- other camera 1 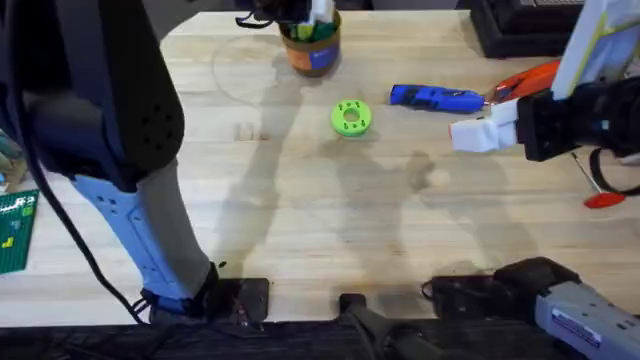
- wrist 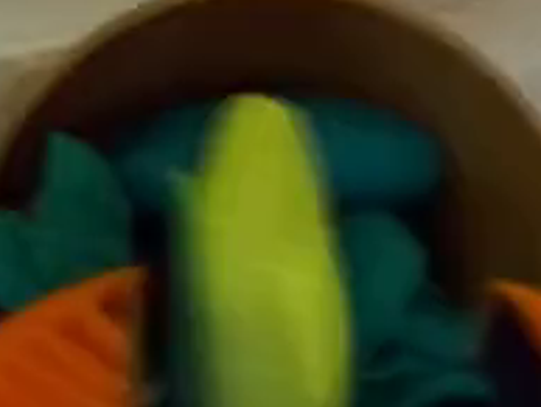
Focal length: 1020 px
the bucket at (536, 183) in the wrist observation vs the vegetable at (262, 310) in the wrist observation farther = bucket
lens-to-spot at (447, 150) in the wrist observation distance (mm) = 273
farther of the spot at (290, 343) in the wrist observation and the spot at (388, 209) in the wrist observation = spot at (388, 209) in the wrist observation
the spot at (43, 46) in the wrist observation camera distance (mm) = 310
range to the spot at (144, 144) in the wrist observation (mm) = 239
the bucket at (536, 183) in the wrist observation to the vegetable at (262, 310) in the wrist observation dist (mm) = 94
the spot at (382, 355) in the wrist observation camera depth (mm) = 251
